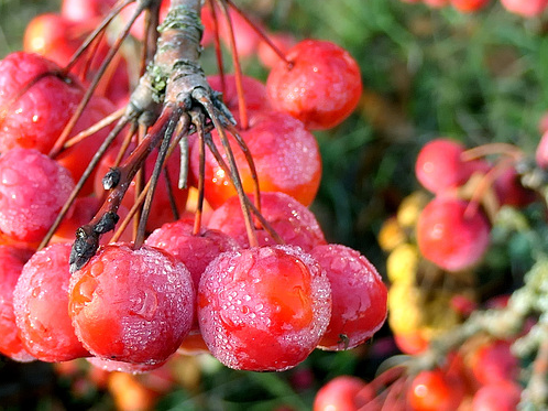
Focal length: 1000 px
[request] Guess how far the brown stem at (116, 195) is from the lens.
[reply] It's 16.4 cm away.
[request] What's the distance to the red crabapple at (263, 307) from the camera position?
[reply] It's roughly 16.2 cm from the lens.
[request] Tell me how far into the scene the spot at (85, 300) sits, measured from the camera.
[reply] 16.2 cm from the camera.
